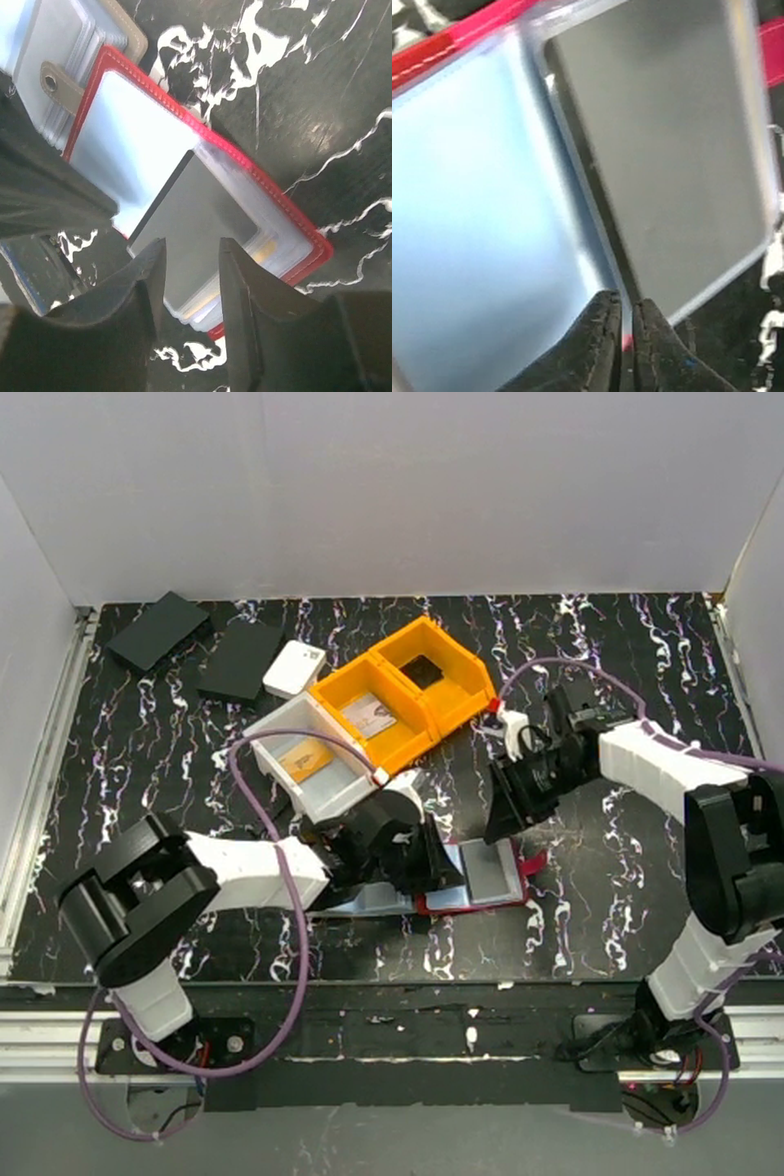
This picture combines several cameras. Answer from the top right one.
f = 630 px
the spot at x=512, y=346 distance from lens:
14.0 centimeters
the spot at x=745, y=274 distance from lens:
23.0 centimeters
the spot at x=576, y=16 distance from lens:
13.4 centimeters
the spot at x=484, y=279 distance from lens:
13.2 centimeters
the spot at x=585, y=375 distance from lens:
9.3 centimeters
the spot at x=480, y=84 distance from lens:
12.5 centimeters
